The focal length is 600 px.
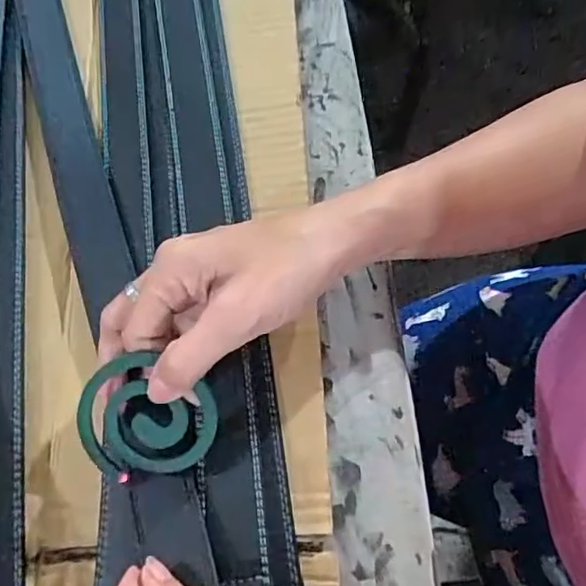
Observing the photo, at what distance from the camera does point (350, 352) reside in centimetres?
32.3

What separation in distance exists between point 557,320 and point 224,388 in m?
0.24

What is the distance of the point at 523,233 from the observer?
1.137 ft

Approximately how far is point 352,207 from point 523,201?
0.11m

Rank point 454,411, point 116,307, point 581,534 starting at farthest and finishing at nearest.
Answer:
point 454,411, point 581,534, point 116,307

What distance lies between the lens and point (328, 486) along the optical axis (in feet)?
0.97

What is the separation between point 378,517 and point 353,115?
24.5 centimetres

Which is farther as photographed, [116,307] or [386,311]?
[386,311]

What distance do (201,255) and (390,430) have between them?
132mm

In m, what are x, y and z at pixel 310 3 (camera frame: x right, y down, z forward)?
(0.013, -0.211, 0.426)

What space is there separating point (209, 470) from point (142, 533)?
0.04 meters

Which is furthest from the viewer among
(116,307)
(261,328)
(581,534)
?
(581,534)

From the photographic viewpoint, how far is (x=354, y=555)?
11.30 inches

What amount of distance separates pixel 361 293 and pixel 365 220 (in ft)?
0.23

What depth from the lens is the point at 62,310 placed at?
0.35 meters

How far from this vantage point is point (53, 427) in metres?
0.33

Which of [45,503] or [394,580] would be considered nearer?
[394,580]

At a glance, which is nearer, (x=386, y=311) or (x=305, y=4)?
(x=386, y=311)

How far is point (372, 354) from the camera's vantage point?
323mm

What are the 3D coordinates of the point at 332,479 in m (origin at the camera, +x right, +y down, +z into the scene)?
(0.020, 0.093, 0.302)

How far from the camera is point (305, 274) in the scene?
0.26 meters

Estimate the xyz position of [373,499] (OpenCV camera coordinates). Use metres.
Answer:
(0.039, 0.100, 0.296)

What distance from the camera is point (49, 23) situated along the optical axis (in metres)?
0.46
